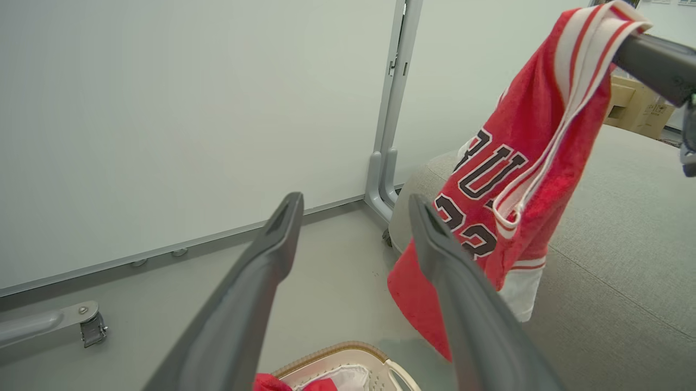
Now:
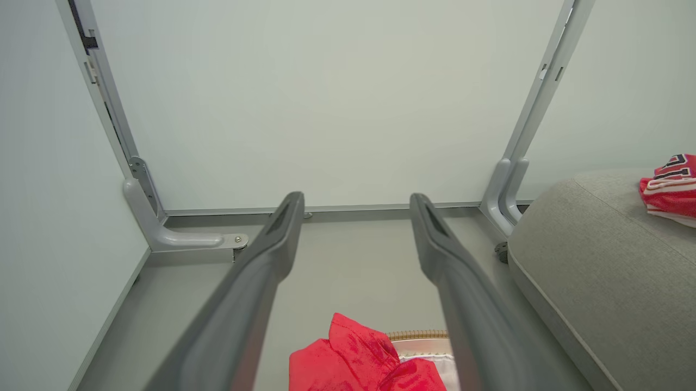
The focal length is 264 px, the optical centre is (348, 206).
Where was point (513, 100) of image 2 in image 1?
[370, 97]
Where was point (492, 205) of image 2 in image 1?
[374, 195]
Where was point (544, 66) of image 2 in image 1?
[390, 63]
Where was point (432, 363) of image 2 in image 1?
[328, 380]
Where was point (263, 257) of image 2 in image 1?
on the gripper
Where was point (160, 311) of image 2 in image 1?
out of view
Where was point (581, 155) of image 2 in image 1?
[438, 138]
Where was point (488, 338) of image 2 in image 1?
on the gripper
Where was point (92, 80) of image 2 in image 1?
out of view
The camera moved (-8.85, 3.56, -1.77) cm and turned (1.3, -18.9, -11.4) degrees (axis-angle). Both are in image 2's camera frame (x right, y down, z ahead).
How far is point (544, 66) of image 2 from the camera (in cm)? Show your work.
Match in image 1: (390, 63)
Lens distortion: too large to triangulate
Depth by eye ≈ 65.0 cm
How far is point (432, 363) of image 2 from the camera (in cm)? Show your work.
Match in image 1: (328, 380)
Lens distortion: small
With the camera's turn undone = (328, 380) rotated by (-1.3, 18.9, 11.4) degrees = (380, 391)
Shift in x = 380 − 432 = -52 px
Pixels from centre = 380 − 348 = 32 px
Depth = (focal length × move right − pixels from centre × move ahead) ÷ shift = (264 × (-8.85) − 32 × (-1.77)) ÷ (-52) = (-2336.4 − (-56.64)) ÷ (-52) = -2279.76 ÷ (-52) = 43.8 cm
